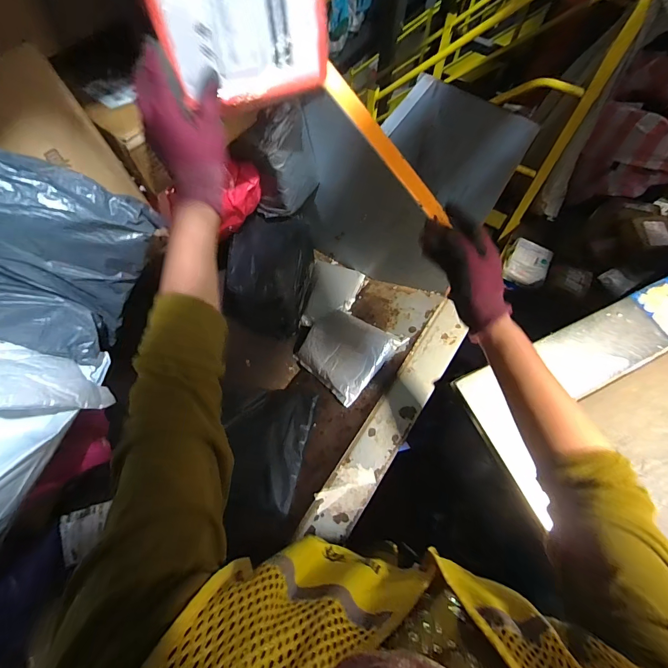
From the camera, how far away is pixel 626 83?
177.6 cm

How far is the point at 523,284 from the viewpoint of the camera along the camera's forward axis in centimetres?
161.4

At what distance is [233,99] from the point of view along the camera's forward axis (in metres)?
0.41

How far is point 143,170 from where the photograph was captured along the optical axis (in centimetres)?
44.4

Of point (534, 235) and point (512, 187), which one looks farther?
point (534, 235)

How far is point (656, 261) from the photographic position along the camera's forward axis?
4.920 ft

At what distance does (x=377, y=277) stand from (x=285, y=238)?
0.25 meters

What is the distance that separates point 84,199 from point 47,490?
0.44 meters

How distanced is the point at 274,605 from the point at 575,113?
5.415 feet

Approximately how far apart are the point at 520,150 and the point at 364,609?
1416 millimetres

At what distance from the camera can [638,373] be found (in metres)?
0.64

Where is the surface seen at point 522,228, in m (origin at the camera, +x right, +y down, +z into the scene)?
(0.927, -0.519, 1.787)

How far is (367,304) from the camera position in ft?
2.54

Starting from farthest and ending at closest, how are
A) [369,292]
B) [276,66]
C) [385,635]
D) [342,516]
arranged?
[369,292], [342,516], [276,66], [385,635]

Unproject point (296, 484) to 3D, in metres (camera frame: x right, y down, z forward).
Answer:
(-0.059, 0.235, 0.570)

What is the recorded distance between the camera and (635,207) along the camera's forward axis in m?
1.69

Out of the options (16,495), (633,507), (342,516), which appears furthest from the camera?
(342,516)

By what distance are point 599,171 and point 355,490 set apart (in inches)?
73.32

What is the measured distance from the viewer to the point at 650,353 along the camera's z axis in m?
0.63

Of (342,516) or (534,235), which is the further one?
(534,235)

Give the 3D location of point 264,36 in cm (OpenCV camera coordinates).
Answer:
(-7.4, -31.7, 38.9)

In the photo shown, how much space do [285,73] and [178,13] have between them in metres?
0.12

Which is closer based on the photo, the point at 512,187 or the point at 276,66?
the point at 276,66
